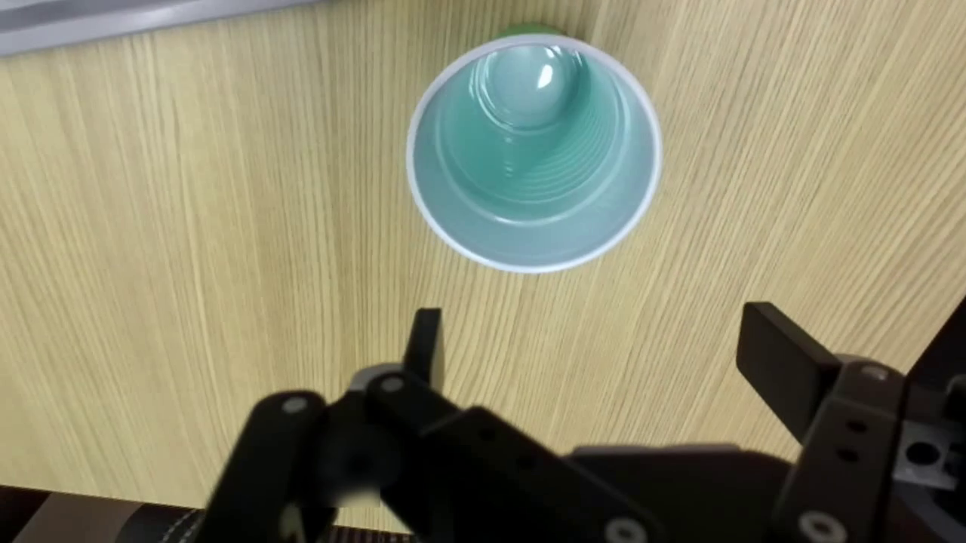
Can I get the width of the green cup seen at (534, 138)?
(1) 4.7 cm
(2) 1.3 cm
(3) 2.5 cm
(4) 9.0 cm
4

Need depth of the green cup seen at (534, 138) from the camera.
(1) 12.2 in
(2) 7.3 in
1

